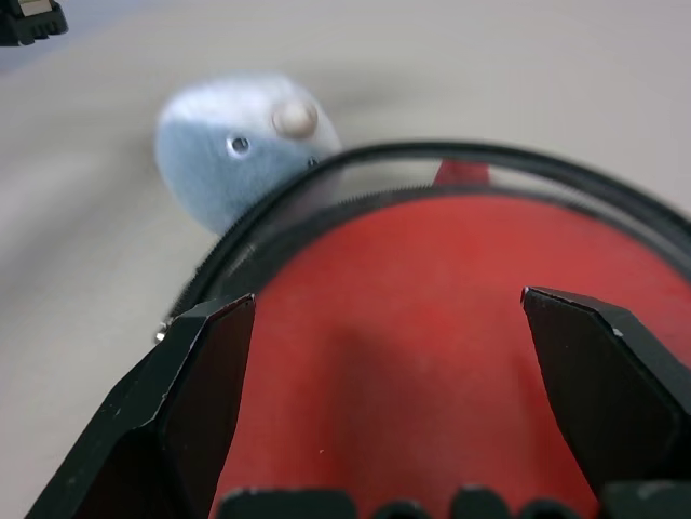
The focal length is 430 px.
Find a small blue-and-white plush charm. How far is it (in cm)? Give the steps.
Location: (235, 134)
Edges: (167, 187), (305, 89)
Apparent size = √((305 − 167)² + (187 − 89)²) = 169 px
Real size ≈ 7.1 cm
Distance = focal length × real size ÷ apparent size = 430 × 7.1 ÷ 169 = 18.1 cm
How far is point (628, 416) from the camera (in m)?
0.07
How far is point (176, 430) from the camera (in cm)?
6.2
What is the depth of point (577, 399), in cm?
8.0
